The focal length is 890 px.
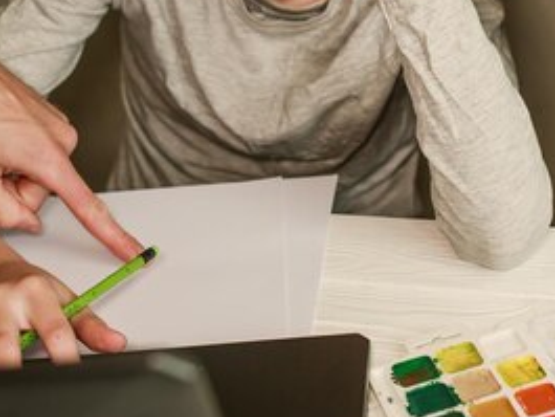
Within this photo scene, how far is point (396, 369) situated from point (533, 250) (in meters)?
0.21

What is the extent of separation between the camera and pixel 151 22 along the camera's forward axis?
3.70 ft

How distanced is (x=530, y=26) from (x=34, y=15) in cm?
61

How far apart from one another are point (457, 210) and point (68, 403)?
19.5 inches

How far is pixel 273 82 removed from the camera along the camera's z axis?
1095 millimetres

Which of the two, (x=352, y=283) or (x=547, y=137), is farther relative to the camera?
(x=547, y=137)

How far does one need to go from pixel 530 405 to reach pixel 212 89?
654mm

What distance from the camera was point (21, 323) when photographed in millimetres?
686

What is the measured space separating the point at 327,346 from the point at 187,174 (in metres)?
0.64

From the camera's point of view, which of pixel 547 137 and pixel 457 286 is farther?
pixel 547 137

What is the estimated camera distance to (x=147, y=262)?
79cm

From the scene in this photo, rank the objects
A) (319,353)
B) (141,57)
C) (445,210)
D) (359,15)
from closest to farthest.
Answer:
(319,353) → (445,210) → (359,15) → (141,57)

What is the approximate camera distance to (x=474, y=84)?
2.45 feet

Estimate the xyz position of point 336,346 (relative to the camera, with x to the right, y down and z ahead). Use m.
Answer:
(0.04, 0.10, 0.64)

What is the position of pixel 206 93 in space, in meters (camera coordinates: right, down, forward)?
(-0.09, -0.14, 1.12)

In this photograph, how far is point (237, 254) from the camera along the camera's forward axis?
31.4 inches

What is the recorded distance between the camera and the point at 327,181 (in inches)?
35.5

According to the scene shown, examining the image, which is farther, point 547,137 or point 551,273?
point 547,137

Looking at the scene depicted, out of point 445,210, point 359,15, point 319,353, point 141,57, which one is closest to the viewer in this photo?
point 319,353

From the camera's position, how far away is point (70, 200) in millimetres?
802

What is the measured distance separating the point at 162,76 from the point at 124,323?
0.51 m

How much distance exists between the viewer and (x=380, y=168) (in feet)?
3.82

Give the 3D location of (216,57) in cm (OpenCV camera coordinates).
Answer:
(-7, -19, 110)
